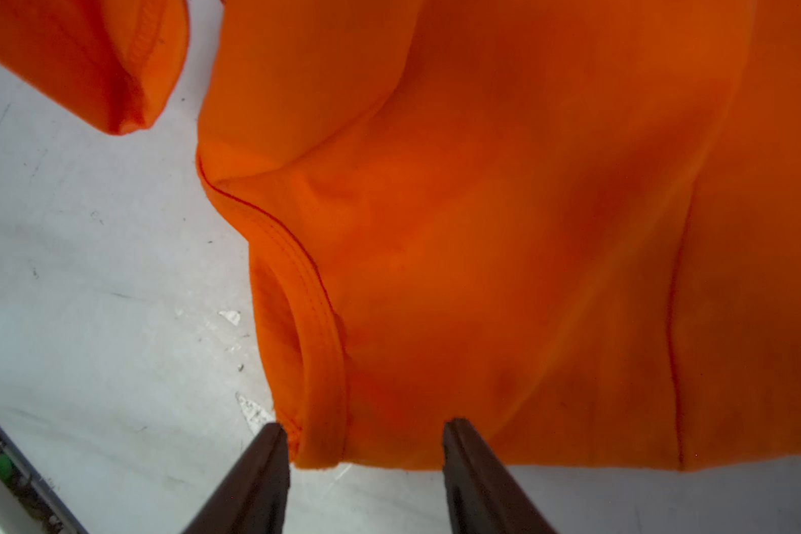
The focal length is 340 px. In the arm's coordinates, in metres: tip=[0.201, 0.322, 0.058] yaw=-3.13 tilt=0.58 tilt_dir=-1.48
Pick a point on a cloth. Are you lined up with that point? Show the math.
Cloth: pixel (526, 157)
Where the gripper would land: (369, 402)
Offset right in the picture ≈ 0.059 m
Offset up in the picture ≈ 0.085 m
Picture right, in the arm's axes = (cos(yaw), sin(yaw)) = (cos(-3.13), sin(-3.13)) = (-1.000, -0.012)
Picture up, in the arm's axes = (-sin(yaw), cos(yaw)) = (0.012, -1.000)
Move = offset right × picture right + offset up × picture up = 0.059 × (-1.000, -0.012) + 0.085 × (0.012, -1.000) = (-0.058, -0.086) m
Goal = tip + move = (0.201, 0.322) + (-0.058, -0.086) = (0.143, 0.236) m
Distance to move = √((-0.058)² + (-0.086)²) = 0.104 m
Lined up (within 0.02 m)? 0.104 ≥ 0.02, so no
